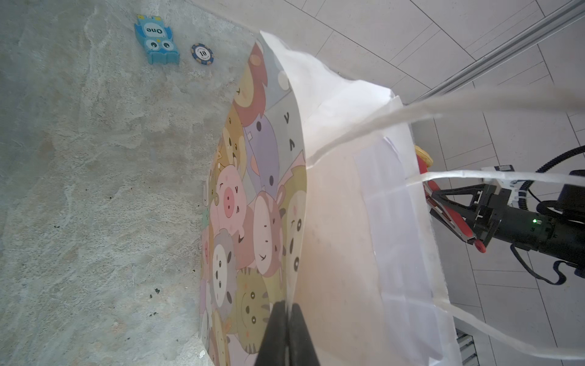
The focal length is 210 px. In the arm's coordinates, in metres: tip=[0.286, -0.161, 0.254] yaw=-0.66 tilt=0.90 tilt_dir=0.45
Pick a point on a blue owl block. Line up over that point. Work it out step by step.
Blue owl block: pixel (153, 34)
Where the gripper would land: (252, 298)
Error right in the image ~ -0.114 m
Error up in the image ~ 0.349 m
Image right, in the arm's axes = (cos(yaw), sin(yaw)) = (cos(-0.66), sin(-0.66)) = (0.790, -0.613)
Image up, in the arm's axes = (-sin(yaw), cos(yaw)) = (0.613, 0.790)
Move = error right * image right + error up * image up = -0.114 * (0.790, -0.613) + 0.349 * (0.613, 0.790) = (0.124, 0.346) m
Goal = tip + move = (0.286, -0.161) + (0.124, 0.346) = (0.410, 0.185) m
Length of the move = sqrt(0.124**2 + 0.346**2) = 0.368 m
Already lined up (within 0.02 m)? 0.368 >= 0.02, so no
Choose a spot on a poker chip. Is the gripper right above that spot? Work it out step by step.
Poker chip: pixel (202, 54)
Where the gripper would land: (252, 298)
Error right in the image ~ -0.039 m
Error up in the image ~ 0.367 m
Image right, in the arm's axes = (cos(yaw), sin(yaw)) = (cos(-0.66), sin(-0.66)) = (0.790, -0.613)
Image up, in the arm's axes = (-sin(yaw), cos(yaw)) = (0.613, 0.790)
Move = error right * image right + error up * image up = -0.039 * (0.790, -0.613) + 0.367 * (0.613, 0.790) = (0.194, 0.314) m
Goal = tip + move = (0.286, -0.161) + (0.194, 0.314) = (0.480, 0.153) m
Length of the move = sqrt(0.194**2 + 0.314**2) = 0.369 m
Lined up (within 0.02 m)? 0.369 >= 0.02, so no
